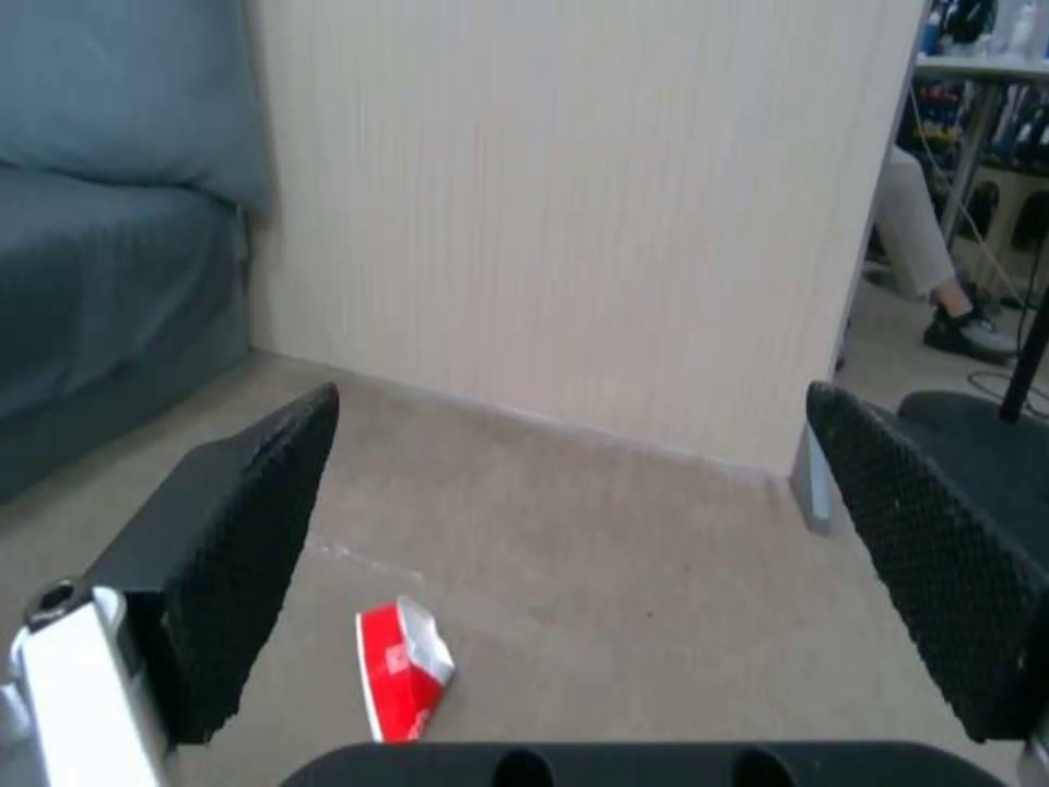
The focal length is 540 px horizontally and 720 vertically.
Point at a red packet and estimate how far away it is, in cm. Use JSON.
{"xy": [402, 669], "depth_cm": 60.6}
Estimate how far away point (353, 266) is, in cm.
113.2
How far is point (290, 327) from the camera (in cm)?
122.1
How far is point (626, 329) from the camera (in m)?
1.041
